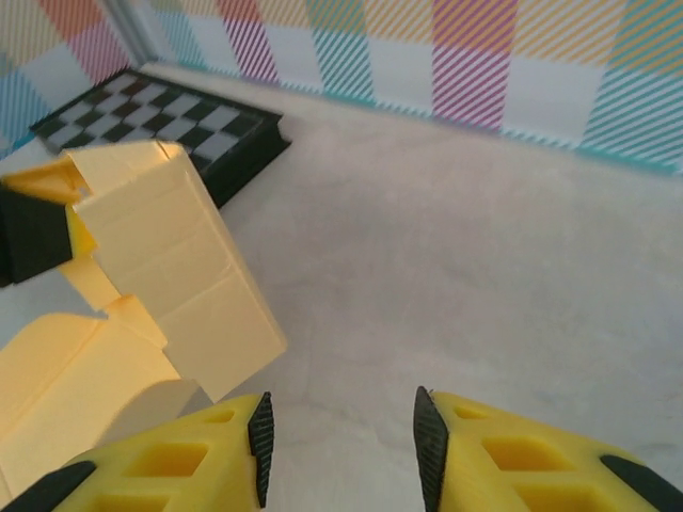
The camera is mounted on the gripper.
Q: How far away from the viewer does the point at (121, 217) sit, in m? Return JSON.
A: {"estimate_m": 0.144}
Q: How far away from the viewer does the point at (46, 328) sit, in m? Return JSON.
A: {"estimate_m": 0.289}
Q: How far away from the viewer does the point at (333, 353) sit, in m? Return JSON.
A: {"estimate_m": 0.342}
